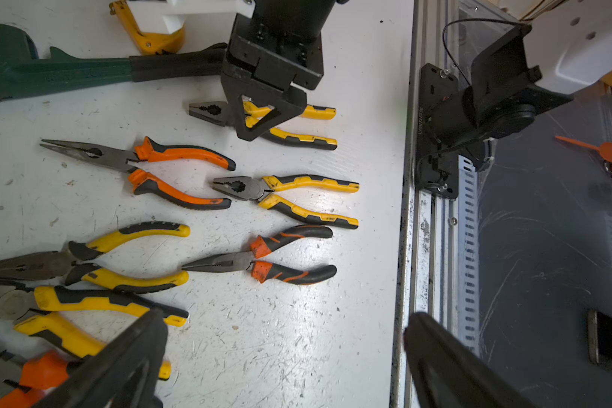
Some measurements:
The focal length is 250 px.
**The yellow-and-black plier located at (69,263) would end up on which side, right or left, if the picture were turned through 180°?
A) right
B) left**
A

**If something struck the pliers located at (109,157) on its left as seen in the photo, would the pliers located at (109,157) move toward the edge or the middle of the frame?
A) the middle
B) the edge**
A

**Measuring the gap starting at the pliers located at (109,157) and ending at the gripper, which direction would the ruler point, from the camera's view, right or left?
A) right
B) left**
A

